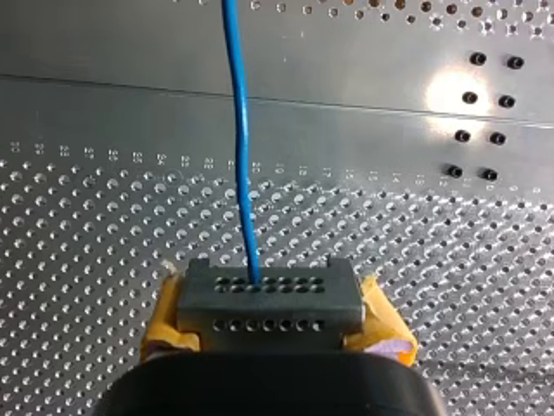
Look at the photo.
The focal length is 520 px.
the spot at pixel (405,177) range from camera - 44.7cm
3D distance between the spot at pixel (475,253) and the spot at pixel (433,210) - 5.7cm
depth of the spot at pixel (475,392) - 51.0cm
viewer distance to the spot at pixel (108,338) - 48.0cm
the spot at pixel (90,314) z-depth - 47.3cm
